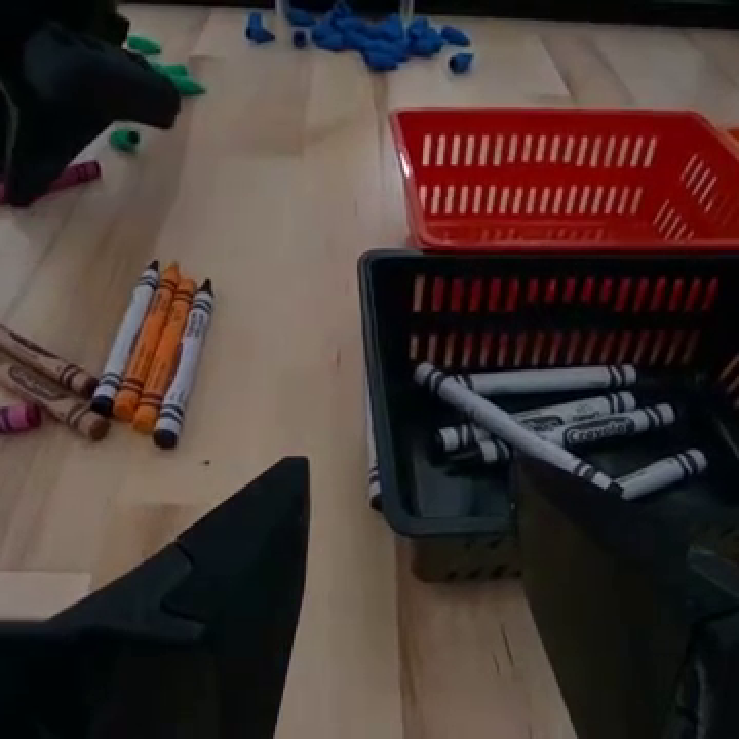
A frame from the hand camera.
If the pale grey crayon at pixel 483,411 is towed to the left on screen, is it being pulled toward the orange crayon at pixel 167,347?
Yes
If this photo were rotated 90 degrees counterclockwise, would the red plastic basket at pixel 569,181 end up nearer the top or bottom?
Top
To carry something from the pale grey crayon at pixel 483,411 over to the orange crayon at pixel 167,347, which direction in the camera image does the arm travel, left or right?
Left
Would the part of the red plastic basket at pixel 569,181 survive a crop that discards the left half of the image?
Yes
